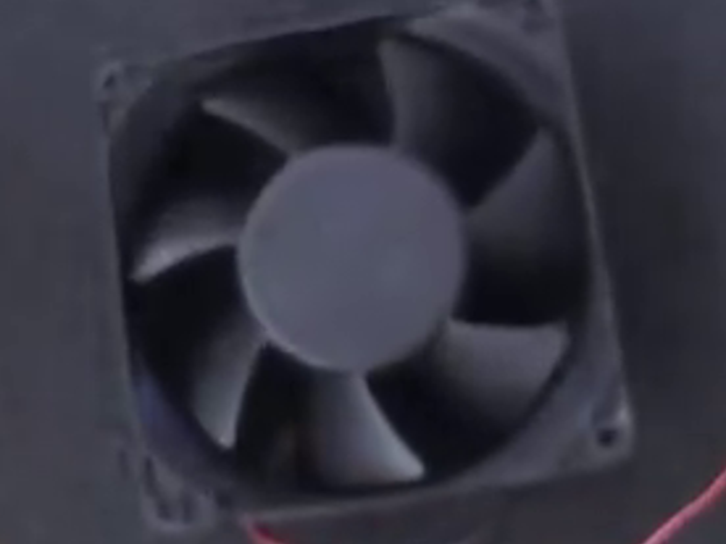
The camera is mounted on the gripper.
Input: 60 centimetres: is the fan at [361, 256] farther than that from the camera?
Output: no
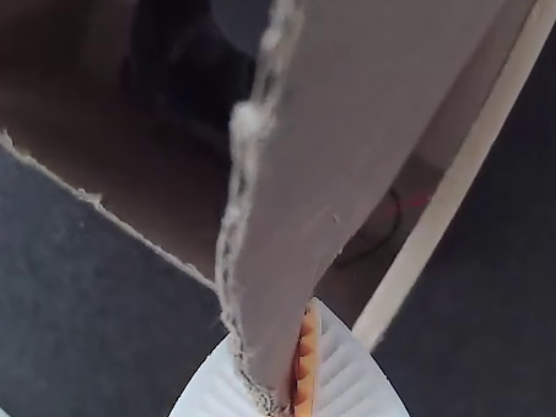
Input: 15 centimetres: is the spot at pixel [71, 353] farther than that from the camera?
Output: yes
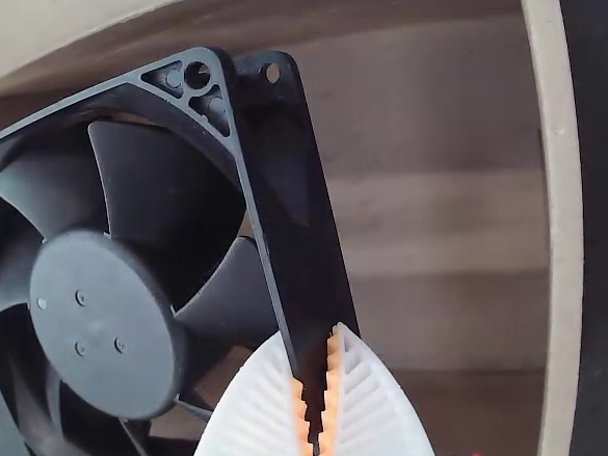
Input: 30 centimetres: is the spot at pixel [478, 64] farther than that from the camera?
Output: no
